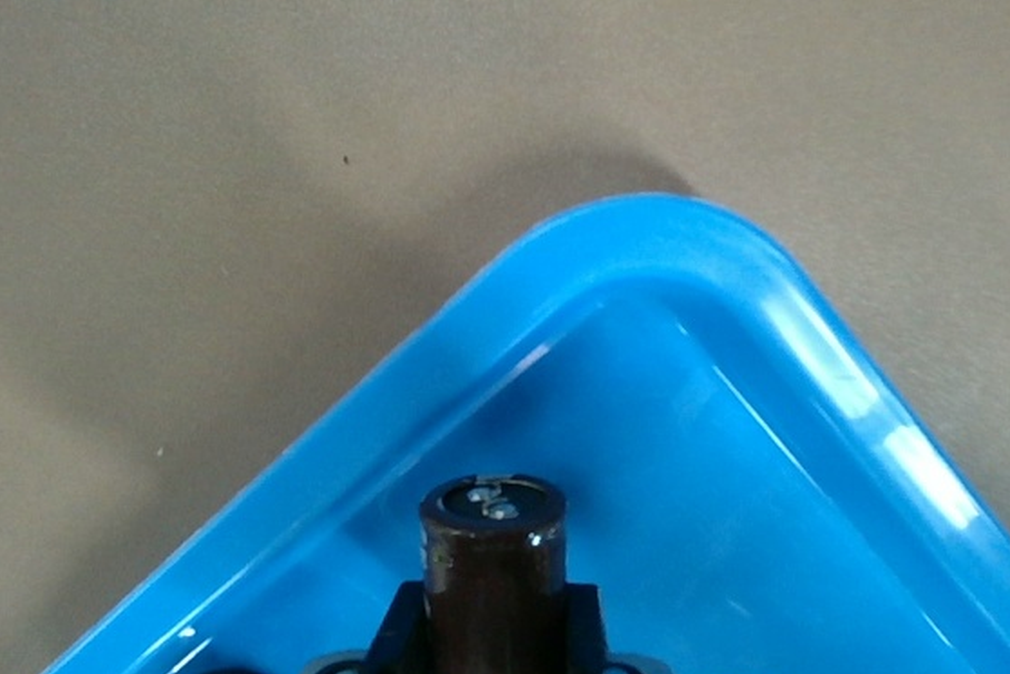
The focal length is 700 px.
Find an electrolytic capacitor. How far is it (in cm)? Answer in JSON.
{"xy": [493, 529], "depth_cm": 12.8}
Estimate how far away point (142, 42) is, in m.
0.144
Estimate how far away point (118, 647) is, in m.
0.156
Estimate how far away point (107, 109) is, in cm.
14.9
